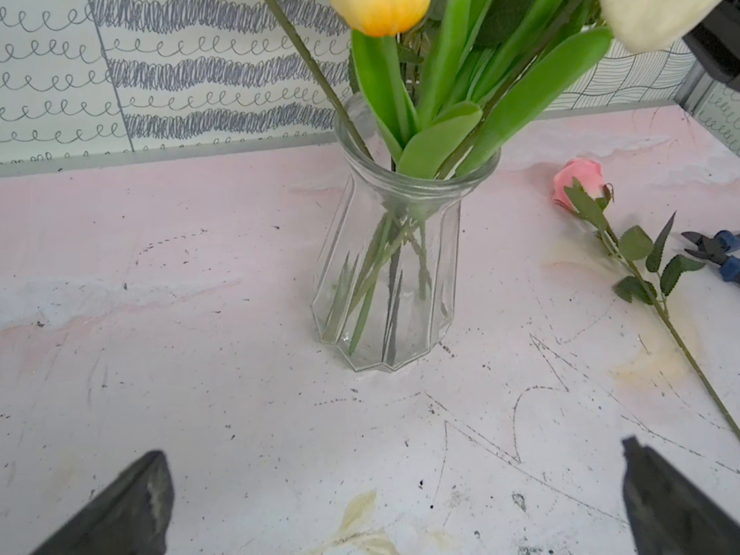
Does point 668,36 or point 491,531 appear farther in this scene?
point 491,531

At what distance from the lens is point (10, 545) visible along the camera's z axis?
28.3cm

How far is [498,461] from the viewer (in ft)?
1.095

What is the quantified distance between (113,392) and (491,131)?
0.963 ft

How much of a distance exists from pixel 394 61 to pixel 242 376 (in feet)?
0.804

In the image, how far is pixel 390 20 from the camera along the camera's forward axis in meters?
0.131

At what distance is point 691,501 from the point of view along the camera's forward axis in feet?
0.258

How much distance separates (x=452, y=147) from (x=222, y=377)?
240 mm

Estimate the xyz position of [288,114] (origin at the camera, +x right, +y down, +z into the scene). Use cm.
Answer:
(-9.1, -17.3, 50.5)

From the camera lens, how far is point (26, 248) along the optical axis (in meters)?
0.389

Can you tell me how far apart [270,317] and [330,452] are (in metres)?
0.109

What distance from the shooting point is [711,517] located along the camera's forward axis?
0.075m

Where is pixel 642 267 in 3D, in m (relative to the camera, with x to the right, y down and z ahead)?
(0.275, -0.011, 0.449)

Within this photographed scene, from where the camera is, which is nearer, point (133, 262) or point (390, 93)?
point (390, 93)

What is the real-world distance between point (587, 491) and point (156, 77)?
486 millimetres

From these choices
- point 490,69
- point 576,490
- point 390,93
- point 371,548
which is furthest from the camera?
point 576,490

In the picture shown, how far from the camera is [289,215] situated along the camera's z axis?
0.441 meters

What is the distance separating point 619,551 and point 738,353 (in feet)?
0.730

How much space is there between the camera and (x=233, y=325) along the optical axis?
370 mm

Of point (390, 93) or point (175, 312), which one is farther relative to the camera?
point (175, 312)

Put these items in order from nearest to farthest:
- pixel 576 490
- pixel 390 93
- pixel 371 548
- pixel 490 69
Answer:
pixel 390 93 < pixel 490 69 < pixel 371 548 < pixel 576 490

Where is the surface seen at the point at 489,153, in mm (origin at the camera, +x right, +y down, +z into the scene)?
(60, -59, 223)

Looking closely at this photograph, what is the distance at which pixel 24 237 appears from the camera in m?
0.394
